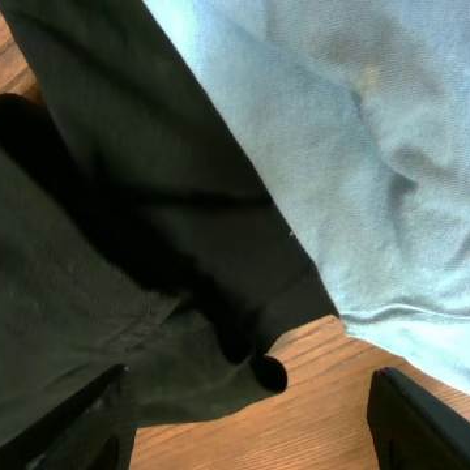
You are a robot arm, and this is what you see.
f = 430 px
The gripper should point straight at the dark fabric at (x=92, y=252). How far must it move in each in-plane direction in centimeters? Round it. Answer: Left by 5 centimetres, up by 1 centimetre
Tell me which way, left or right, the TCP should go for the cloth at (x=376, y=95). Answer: Right
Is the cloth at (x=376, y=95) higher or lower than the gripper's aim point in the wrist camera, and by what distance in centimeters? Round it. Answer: Up by 6 centimetres
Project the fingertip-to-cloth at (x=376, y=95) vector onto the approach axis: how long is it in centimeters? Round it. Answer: 5 centimetres
